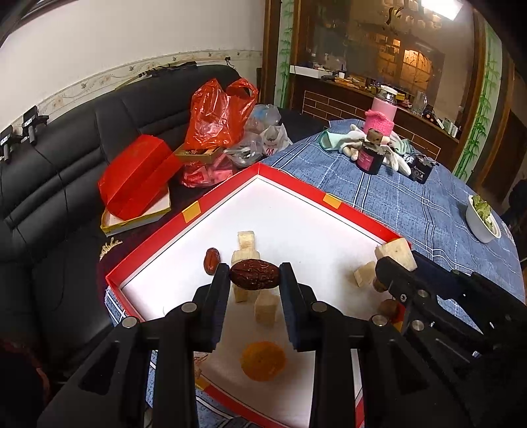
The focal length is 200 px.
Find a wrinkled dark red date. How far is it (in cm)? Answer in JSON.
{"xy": [251, 274], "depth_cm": 11.3}
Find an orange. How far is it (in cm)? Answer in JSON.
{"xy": [262, 360], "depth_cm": 12.1}
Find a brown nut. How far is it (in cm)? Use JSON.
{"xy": [211, 262], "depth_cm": 19.0}
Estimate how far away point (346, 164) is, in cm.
38.0
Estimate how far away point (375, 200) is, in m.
0.310
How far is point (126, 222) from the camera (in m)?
0.633
